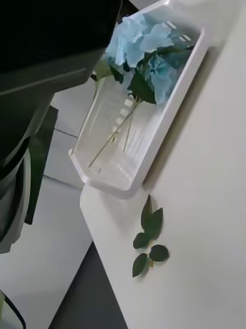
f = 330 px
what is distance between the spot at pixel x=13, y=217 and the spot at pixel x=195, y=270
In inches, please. 10.6 in
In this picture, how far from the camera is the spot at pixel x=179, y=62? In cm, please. 67.0 cm
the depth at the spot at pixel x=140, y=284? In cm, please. 53.8 cm
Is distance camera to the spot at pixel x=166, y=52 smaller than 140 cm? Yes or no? Yes
